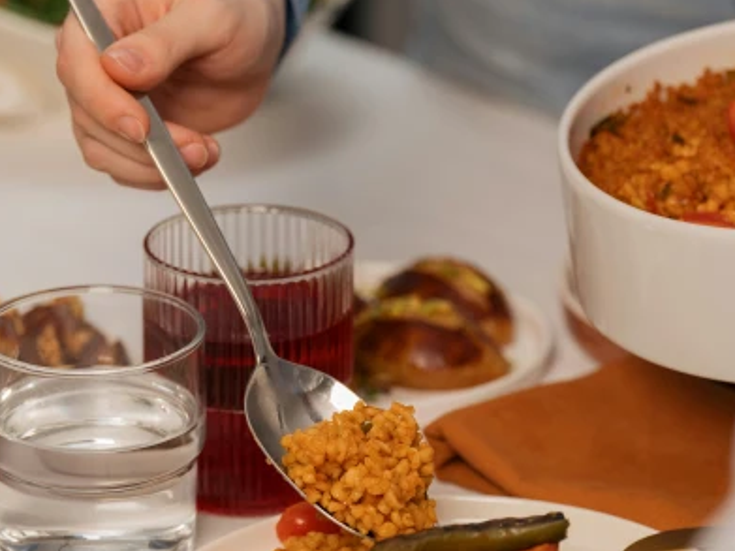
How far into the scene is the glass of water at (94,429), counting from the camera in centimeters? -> It's 113 cm away.
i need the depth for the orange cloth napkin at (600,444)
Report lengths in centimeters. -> 123 cm or so.
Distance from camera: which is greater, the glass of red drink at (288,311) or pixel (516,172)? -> Pixel (516,172), it's more distant.
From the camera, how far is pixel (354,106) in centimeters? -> Somewhere near 174 cm.
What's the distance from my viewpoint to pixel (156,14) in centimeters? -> It's about 128 cm away.
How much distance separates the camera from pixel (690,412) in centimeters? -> Pixel (690,412) sits about 125 cm away.
